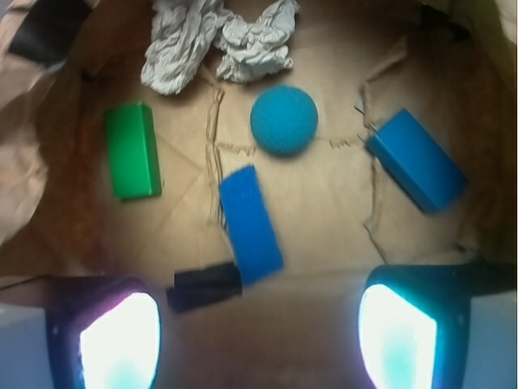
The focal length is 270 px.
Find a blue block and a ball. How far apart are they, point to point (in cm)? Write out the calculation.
Blue block: pixel (415, 160), depth ~ 15.7 cm
Ball: pixel (282, 120), depth ~ 15.3 cm
Offset in the image plane ~ 8.5 cm
Depth offset = 15.7 - 15.3 = 0.4 cm
Straight-line distance = sqrt(offset in the image plane**2 + depth offset**2) = sqrt(8.5**2 + 0.4**2) = 8.5 cm
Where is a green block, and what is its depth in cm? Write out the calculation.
Pixel: (132, 150)
Edges: (126, 105), (138, 198)
Span in the image = sqrt((138 - 126)**2 + (198 - 105)**2) = 94 px
Real span ~ 6.5 cm
Depth = focal length * real span / span in the image = 270 * 6.5 / 94 = 18.7 cm
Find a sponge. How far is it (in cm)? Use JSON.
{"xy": [251, 224], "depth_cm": 16.3}
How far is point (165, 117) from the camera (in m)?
0.19
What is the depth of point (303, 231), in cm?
18.2
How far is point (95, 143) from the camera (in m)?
0.19
